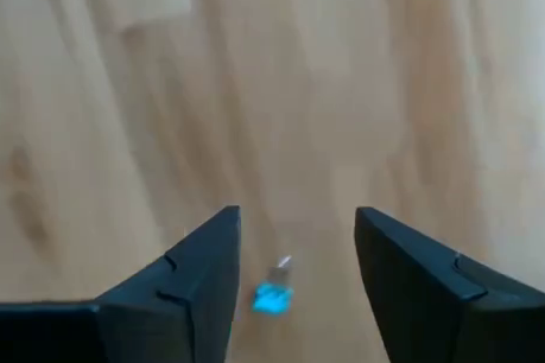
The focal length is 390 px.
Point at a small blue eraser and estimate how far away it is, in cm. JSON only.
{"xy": [272, 295], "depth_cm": 19.5}
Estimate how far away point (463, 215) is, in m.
0.208
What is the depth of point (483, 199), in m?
0.209
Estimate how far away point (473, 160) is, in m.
0.204
